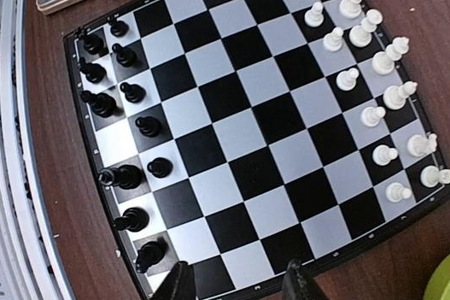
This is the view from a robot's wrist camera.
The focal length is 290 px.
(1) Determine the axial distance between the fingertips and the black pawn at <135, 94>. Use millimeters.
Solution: approx. 148 mm
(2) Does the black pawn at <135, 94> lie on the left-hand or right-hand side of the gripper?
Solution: left
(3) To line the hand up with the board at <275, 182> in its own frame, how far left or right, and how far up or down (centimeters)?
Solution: right: 2.9 cm, then down: 4.0 cm
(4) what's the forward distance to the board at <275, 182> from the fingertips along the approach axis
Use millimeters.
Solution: approx. 110 mm
